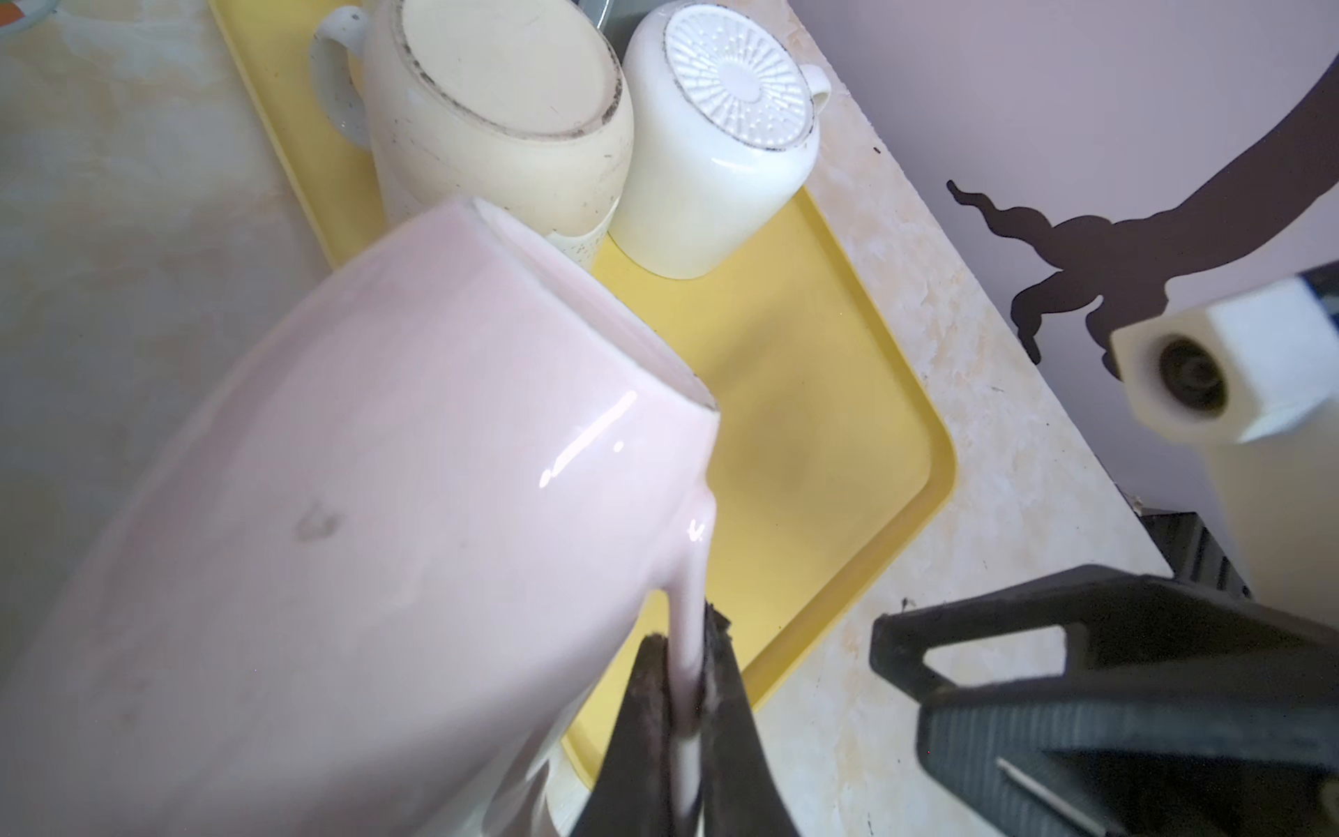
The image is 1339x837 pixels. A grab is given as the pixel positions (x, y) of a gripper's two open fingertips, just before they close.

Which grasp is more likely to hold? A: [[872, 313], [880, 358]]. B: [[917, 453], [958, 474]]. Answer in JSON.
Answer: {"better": "B", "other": "slips"}

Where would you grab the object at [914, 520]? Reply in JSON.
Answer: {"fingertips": [[857, 534], [878, 600]]}

